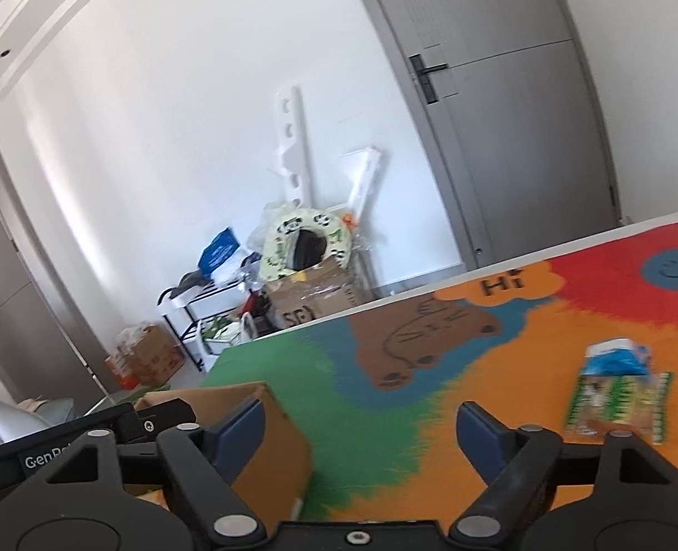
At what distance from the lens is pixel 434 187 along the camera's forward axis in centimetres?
183.4

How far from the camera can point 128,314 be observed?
252.3 centimetres

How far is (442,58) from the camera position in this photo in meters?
1.581

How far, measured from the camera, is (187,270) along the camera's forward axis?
7.471 ft

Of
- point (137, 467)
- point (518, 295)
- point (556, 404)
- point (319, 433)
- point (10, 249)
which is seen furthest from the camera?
point (10, 249)

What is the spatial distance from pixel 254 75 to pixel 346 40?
1.489 feet

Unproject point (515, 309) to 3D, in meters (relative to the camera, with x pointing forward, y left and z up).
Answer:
(0.417, -0.190, -0.035)

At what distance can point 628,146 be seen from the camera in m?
1.359

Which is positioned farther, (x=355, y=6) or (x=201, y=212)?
(x=201, y=212)

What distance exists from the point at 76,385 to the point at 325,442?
2749 mm

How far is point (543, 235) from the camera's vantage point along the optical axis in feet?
5.998

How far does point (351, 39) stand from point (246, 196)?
35.79 inches

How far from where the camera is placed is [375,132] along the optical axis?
177.5 centimetres

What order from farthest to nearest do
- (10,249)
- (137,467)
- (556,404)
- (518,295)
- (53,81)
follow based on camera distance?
(10,249), (53,81), (518,295), (556,404), (137,467)

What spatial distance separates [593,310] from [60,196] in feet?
9.328

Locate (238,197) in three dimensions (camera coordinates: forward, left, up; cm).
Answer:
(202.7, 50.7, 39.5)

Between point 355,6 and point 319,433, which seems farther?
point 355,6

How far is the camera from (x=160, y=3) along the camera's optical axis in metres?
1.631

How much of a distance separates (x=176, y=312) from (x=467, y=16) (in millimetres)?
2134

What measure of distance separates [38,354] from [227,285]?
149.9 cm

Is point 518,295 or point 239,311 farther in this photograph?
point 239,311

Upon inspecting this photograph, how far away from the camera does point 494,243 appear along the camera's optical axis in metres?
1.894

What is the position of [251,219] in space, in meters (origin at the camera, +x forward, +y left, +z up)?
(2.066, 0.441, 0.288)
